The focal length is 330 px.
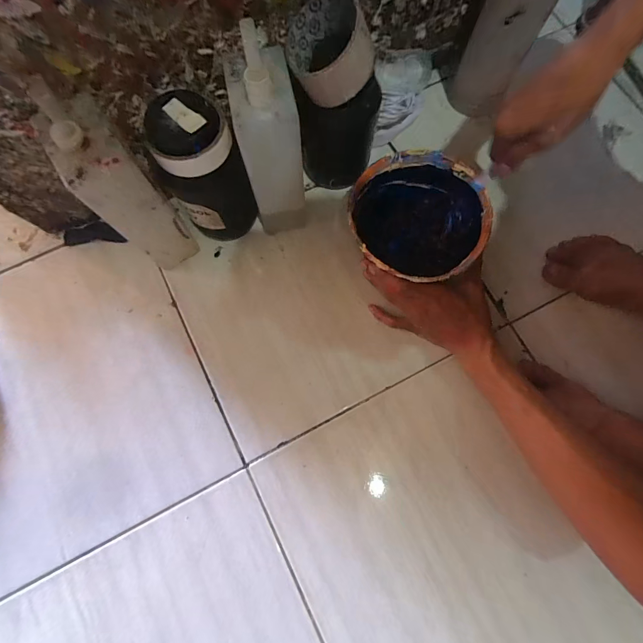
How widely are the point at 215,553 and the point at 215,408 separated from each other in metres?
0.17

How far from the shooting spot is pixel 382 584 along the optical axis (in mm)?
389

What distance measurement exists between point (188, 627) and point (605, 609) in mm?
485

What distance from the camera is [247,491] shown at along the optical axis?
405mm

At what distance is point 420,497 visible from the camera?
40.7cm

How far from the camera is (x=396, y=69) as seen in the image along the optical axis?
460mm

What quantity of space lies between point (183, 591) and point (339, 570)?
7.24 inches

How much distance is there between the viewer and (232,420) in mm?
425

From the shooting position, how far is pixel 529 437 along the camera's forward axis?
33.1 cm

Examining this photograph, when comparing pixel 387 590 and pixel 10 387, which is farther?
pixel 10 387

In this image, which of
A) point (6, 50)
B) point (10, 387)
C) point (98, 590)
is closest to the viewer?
point (6, 50)

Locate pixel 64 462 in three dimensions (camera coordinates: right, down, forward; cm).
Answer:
(-32.1, 17.6, 40.9)

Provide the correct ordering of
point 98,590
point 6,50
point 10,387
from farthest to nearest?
1. point 10,387
2. point 98,590
3. point 6,50

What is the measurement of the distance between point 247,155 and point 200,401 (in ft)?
0.99

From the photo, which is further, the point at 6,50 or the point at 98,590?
the point at 98,590

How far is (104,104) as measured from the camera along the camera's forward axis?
33.5cm

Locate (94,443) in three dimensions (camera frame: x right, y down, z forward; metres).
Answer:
(-0.288, 0.155, 0.415)

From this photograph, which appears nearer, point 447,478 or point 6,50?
point 6,50

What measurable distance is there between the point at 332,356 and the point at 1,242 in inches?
20.54

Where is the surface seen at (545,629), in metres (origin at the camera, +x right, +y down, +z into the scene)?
(0.261, 0.359, 0.381)

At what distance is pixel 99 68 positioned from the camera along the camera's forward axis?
0.30 metres

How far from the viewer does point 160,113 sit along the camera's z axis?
1.046 ft

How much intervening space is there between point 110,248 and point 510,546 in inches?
25.92
